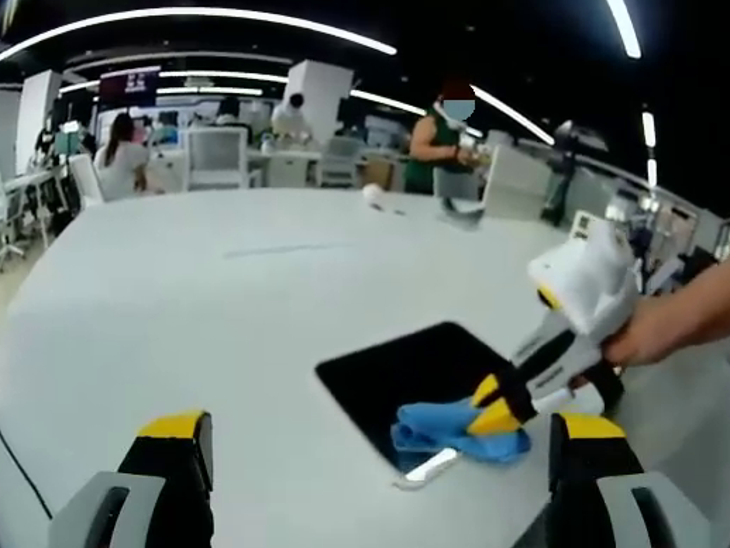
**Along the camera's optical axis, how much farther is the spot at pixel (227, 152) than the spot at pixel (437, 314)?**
roughly 127.4 cm

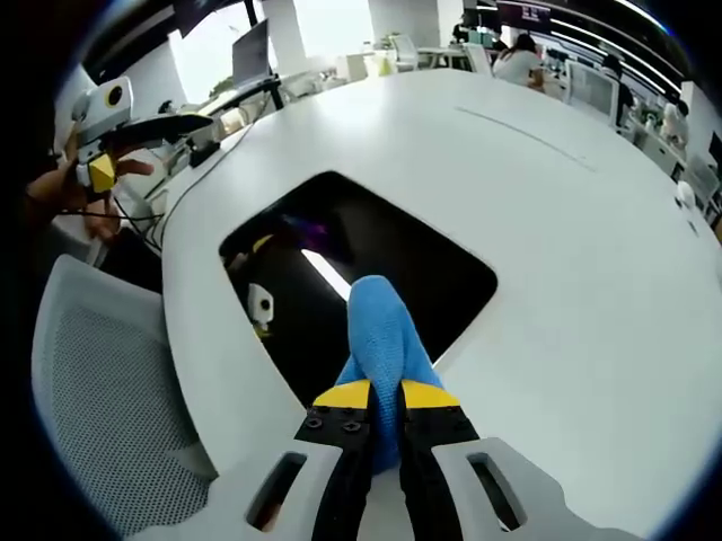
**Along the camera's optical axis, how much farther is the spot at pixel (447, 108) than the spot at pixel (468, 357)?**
roughly 23.8 cm

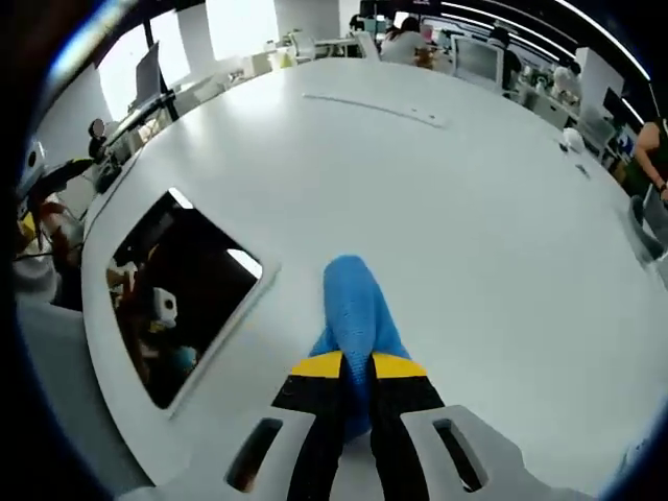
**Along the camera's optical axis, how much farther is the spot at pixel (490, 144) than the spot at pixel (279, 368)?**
roughly 14.1 cm

